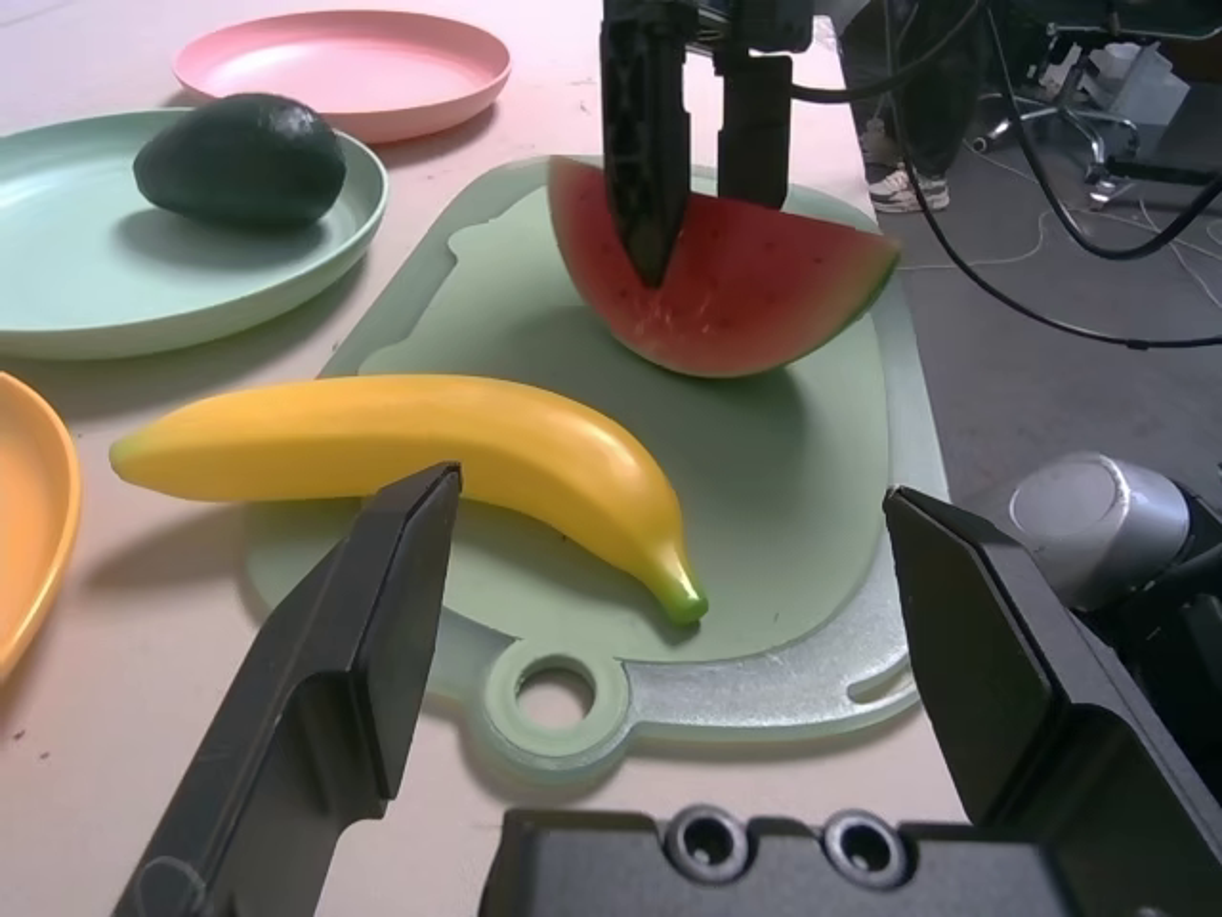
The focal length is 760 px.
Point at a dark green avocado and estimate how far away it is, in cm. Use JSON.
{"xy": [252, 161], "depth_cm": 29.5}
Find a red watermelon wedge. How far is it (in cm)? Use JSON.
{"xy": [766, 285], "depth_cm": 24.0}
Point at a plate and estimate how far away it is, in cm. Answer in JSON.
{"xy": [388, 75], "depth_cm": 47.1}
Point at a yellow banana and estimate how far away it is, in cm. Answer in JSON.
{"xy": [541, 453], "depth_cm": 19.3}
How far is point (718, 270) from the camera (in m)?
0.25
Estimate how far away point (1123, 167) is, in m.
2.48
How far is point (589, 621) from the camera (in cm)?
18.8
